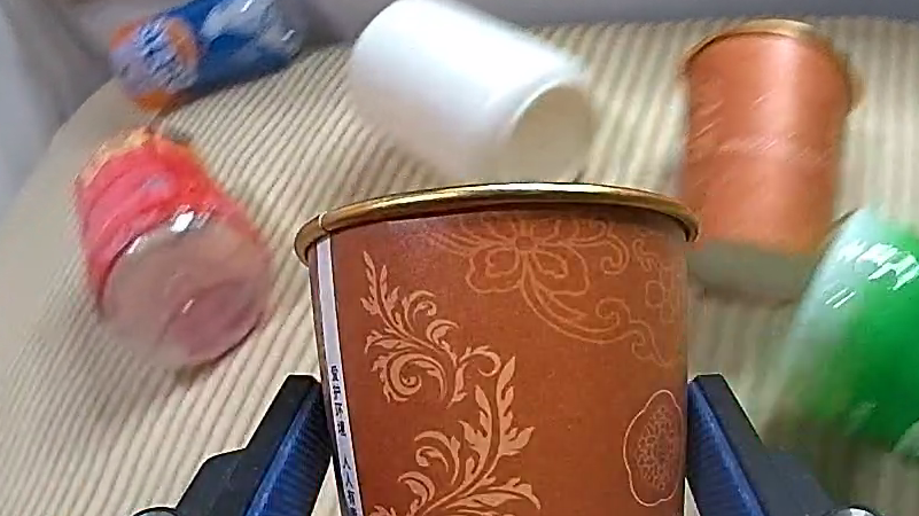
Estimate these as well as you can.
Between the orange paper cup at x=497, y=331 and the white cup at x=477, y=99, which one is actually smaller? the orange paper cup
The white cup at x=477, y=99 remains still. In the picture, must the orange paper cup at x=497, y=331 travel down or up to get to it? up
To get to the orange paper cup at x=497, y=331, which way along the depth axis does the white cup at x=477, y=99 move, closer to the camera or farther from it? closer
